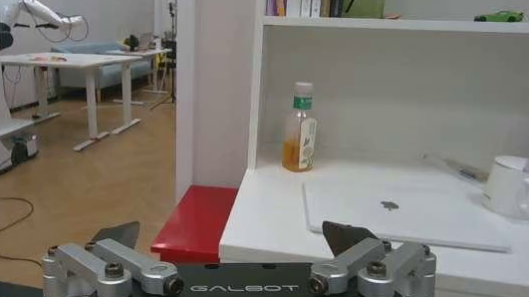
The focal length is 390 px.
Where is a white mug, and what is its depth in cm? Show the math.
Pixel: (505, 192)
Edge pixels: (505, 156), (505, 215)
Size in pixels = 215 - 156 = 59 px
True size ≈ 10.9 cm
Depth = focal length × true size / size in pixels = 390 × 10.9 / 59 = 72.1 cm
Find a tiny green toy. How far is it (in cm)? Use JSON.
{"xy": [503, 16], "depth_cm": 78.9}
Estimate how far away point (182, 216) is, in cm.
101.4
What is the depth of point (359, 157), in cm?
102.5
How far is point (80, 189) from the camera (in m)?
2.591
